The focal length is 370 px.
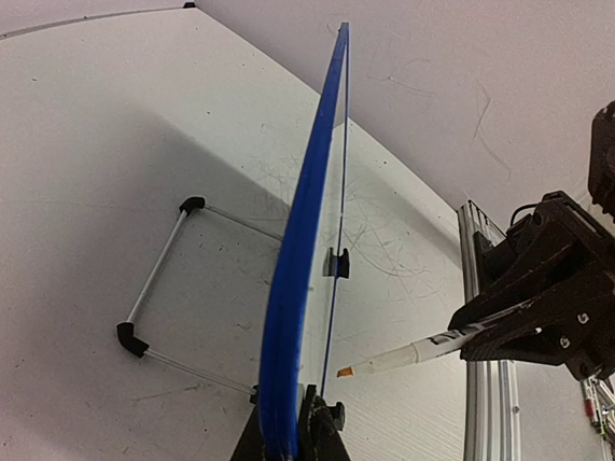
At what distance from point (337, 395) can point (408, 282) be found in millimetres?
209

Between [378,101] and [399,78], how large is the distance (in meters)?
0.065

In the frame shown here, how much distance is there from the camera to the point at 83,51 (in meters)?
0.362

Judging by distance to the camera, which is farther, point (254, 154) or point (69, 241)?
point (254, 154)

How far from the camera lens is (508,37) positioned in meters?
0.550

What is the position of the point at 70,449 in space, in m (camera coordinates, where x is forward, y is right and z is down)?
(0.150, -0.131, 0.124)

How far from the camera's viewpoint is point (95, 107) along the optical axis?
1.053ft

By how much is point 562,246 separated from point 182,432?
0.242m

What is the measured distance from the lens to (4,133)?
0.236 m

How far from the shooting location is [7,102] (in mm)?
252

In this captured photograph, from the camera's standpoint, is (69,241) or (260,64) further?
(260,64)

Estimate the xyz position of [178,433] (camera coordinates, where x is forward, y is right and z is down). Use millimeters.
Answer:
(196, -79, 127)

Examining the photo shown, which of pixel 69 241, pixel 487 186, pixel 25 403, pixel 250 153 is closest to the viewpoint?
pixel 25 403

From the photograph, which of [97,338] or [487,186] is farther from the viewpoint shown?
[487,186]

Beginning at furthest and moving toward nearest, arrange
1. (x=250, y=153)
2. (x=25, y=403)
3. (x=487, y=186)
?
1. (x=487, y=186)
2. (x=250, y=153)
3. (x=25, y=403)

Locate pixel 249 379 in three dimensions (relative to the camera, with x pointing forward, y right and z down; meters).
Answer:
(0.250, -0.042, 0.109)

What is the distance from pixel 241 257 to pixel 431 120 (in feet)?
1.762

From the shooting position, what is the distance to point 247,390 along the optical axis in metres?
0.243

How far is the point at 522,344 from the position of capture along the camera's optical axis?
158mm

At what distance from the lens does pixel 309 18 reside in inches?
25.46

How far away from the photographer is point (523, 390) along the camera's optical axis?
457mm

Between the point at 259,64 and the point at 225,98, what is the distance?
194mm

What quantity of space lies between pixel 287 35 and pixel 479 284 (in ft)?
1.957
